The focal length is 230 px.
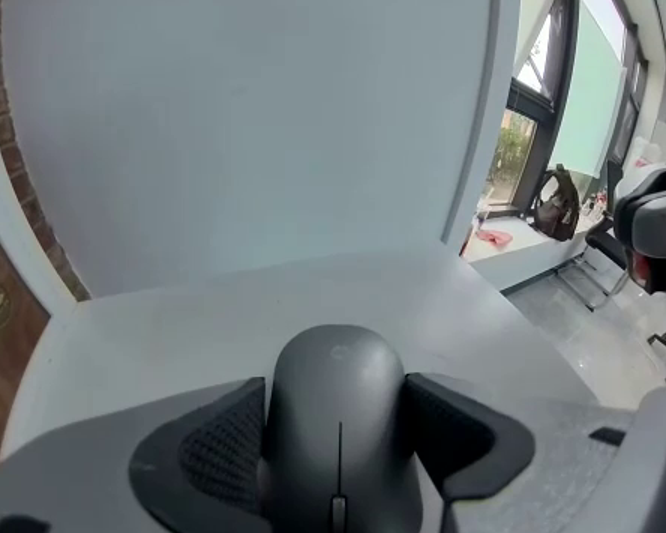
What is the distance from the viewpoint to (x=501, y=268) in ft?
3.119

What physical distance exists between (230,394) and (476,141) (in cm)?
71.5

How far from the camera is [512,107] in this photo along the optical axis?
757mm

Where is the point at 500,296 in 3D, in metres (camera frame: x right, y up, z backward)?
(0.150, -0.027, -0.175)

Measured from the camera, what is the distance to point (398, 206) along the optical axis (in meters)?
0.574

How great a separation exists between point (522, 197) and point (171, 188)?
175.1cm

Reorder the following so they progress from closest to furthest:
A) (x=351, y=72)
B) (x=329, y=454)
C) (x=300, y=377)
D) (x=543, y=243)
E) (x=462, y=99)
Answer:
1. (x=329, y=454)
2. (x=300, y=377)
3. (x=351, y=72)
4. (x=462, y=99)
5. (x=543, y=243)

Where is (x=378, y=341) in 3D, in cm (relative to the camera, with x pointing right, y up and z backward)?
(2.1, -3.5, -10.0)

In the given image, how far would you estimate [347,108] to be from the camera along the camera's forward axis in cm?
39.2

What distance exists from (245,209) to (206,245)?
124 millimetres

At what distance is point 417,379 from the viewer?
0.083 metres

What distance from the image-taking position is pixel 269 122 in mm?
366

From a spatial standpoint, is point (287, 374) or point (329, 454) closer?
point (329, 454)

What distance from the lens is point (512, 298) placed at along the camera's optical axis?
1175mm

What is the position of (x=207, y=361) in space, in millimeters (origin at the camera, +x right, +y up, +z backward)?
(-72, -54, -116)

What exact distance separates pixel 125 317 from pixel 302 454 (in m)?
0.158

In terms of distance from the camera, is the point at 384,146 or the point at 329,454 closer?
the point at 329,454

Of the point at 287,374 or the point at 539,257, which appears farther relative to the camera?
the point at 539,257

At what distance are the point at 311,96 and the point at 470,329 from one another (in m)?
0.438

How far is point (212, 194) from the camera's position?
409mm

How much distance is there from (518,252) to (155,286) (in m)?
1.430

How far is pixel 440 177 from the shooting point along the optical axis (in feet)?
1.844

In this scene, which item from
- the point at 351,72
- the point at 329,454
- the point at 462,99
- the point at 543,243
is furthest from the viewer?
the point at 543,243
